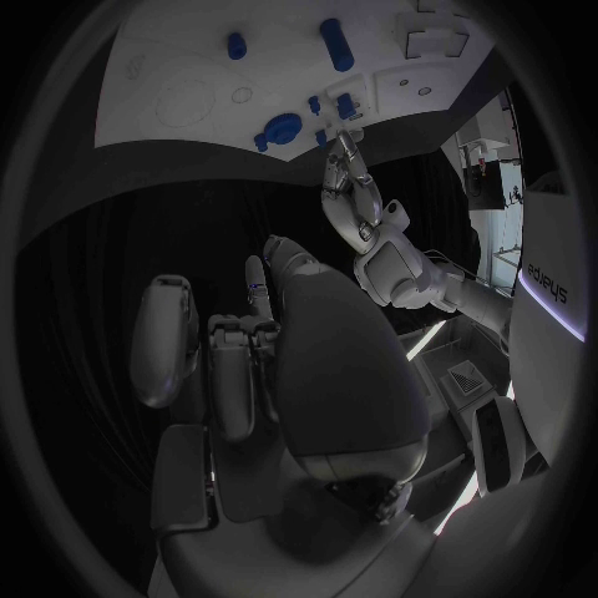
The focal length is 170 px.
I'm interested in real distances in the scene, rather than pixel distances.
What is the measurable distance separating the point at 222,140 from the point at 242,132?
0.032 m

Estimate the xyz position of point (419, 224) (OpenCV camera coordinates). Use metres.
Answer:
(0.988, -0.475, 1.072)

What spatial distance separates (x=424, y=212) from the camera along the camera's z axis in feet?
3.415

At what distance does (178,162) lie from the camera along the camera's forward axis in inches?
7.50

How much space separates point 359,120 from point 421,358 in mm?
2848

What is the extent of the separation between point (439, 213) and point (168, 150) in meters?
1.701

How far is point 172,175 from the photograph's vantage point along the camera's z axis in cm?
21.2

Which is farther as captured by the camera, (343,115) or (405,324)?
(405,324)

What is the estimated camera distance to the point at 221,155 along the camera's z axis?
235mm

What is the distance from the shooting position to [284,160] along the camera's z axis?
364 mm

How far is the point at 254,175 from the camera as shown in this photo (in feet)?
1.303

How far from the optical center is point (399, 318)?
1.139 m

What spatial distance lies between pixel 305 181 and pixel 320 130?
0.440 m

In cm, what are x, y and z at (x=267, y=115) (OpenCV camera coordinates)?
(-4.0, -20.7, 17.8)

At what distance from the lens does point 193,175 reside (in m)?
0.254

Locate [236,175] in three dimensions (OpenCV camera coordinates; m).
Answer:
(-0.146, -0.244, 0.351)

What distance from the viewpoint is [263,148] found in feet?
0.765

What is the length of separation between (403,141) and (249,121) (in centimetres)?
45.6

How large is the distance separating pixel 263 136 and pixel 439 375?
3.128 metres
